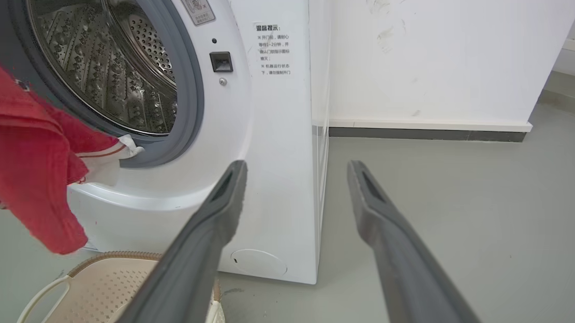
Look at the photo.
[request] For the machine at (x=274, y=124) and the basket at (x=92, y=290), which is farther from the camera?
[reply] The basket
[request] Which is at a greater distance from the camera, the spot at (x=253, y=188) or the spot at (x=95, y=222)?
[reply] The spot at (x=95, y=222)
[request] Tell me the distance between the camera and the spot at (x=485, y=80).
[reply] About 75.9 cm
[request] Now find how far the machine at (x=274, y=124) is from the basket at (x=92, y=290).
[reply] About 51.0 cm
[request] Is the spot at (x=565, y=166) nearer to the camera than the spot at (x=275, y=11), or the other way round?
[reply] The spot at (x=275, y=11)
